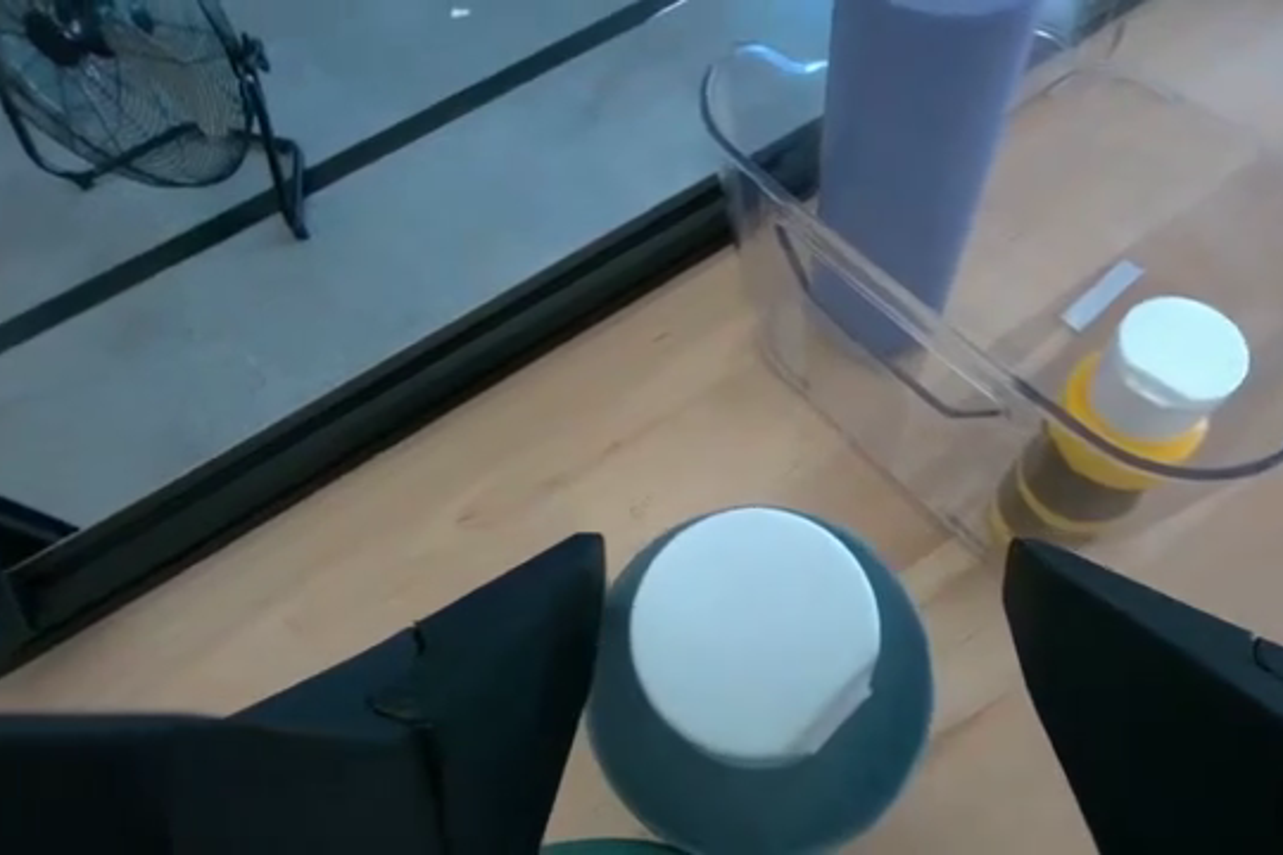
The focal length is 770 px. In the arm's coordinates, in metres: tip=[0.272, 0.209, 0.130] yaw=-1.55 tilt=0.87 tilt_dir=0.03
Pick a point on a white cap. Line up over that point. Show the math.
White cap: at (756, 647)
Spot straight below the gripper: (802, 569)
Error right in the picture ≈ -0.007 m
Error up in the picture ≈ -0.017 m
Picture right, in the arm's axes = (cos(yaw), sin(yaw)) = (cos(-1.55), sin(-1.55)) = (0.021, -1.000)
Picture up, in the arm's axes = (-sin(yaw), cos(yaw)) = (1.000, 0.021)
Move = error right × picture right + error up × picture up = -0.007 × (0.021, -1.000) + (-0.017) × (1.000, 0.021) = (-0.017, 0.007) m
Goal = tip + move = (0.272, 0.209) + (-0.017, 0.007) = (0.255, 0.216) m
Length of the move = √((-0.017)² + 0.007²) = 0.018 m
Lined up before moving (within 0.02 m)? 0.018 < 0.02, so yes
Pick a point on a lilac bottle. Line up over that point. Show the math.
Lilac bottle: at (918, 119)
Spot straight below the gripper: (802, 569)
Error right in the picture ≈ 0.037 m
Error up in the picture ≈ 0.125 m
Picture right, in the arm's axes = (cos(yaw), sin(yaw)) = (cos(-1.55), sin(-1.55)) = (0.021, -1.000)
Picture up, in the arm's axes = (-sin(yaw), cos(yaw)) = (1.000, 0.021)
Move = error right × picture right + error up × picture up = 0.037 × (0.021, -1.000) + 0.125 × (1.000, 0.021) = (0.126, -0.034) m
Goal = tip + move = (0.272, 0.209) + (0.126, -0.034) = (0.398, 0.175) m
Length of the move = √(0.126² + (-0.034)²) = 0.131 m
Lined up before moving (within 0.02 m)? 0.131 ≥ 0.02, so no
